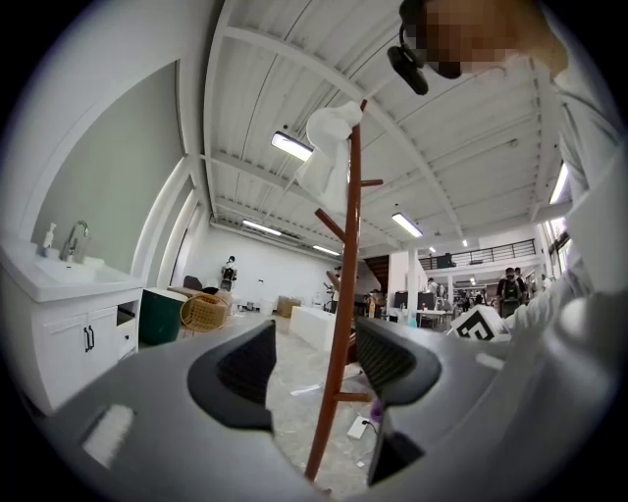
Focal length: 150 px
Of the two, the spot at pixel (228, 197) and the spot at pixel (438, 161), which is closest to the camera?
the spot at pixel (438, 161)
whether the spot at pixel (301, 144) is farther from the viewer than the spot at pixel (314, 297)
Return a boolean.
false
Range to the spot at pixel (191, 227)? Report lengths in m.
2.93 meters
between the spot at pixel (261, 158) and the spot at pixel (280, 266) which is further from camera
the spot at pixel (280, 266)
